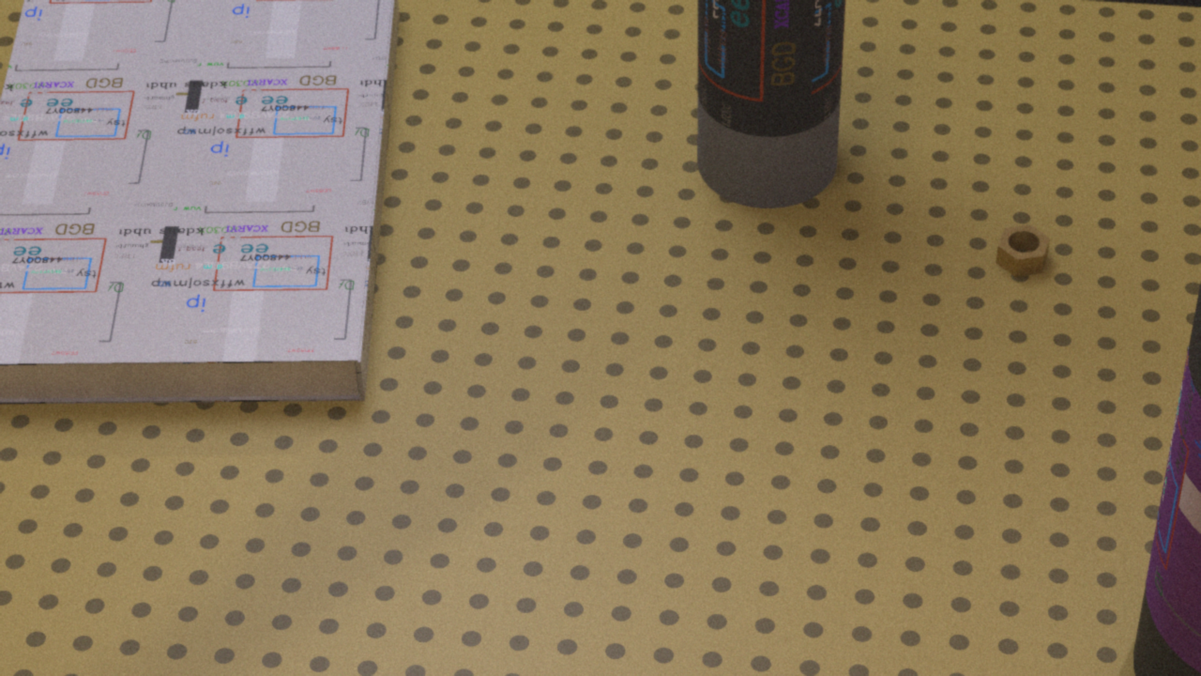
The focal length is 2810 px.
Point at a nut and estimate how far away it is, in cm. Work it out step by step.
Location: (1024, 241)
Opposite edges: (997, 247), (1047, 253)
Size in pixels = √((1047 − 997)² + (253 − 247)²) = 50 px
Physical size ≈ 2.1 cm
Depth = focal length × physical size ÷ size in pixels = 2810 × 2.1 ÷ 50 = 118.0 cm
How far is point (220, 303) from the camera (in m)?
1.119
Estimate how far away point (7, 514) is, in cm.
107.4
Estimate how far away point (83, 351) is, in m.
1.102
